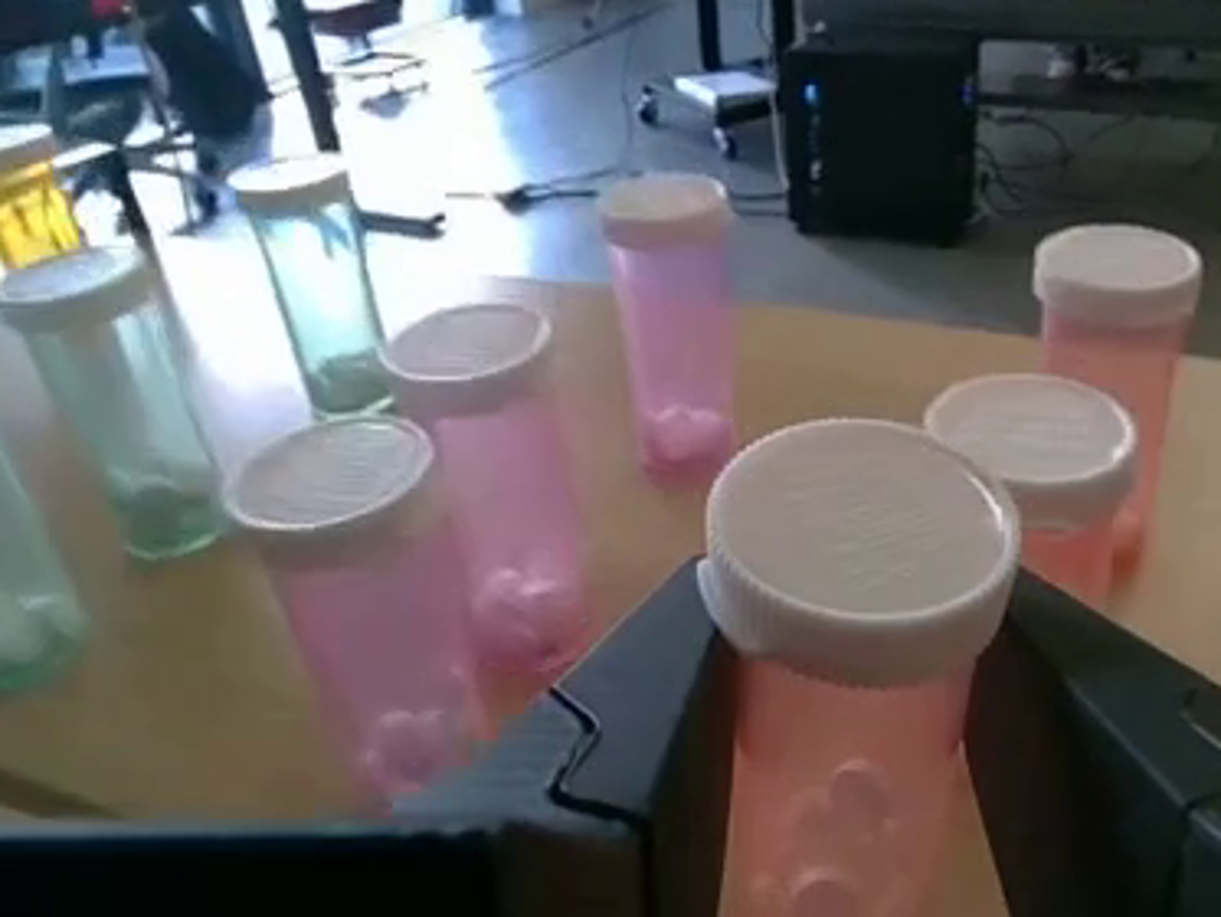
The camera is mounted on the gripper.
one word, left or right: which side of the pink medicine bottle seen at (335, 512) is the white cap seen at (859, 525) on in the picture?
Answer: Right
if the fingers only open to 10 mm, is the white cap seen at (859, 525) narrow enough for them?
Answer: No
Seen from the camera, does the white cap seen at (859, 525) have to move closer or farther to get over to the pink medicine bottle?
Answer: Farther
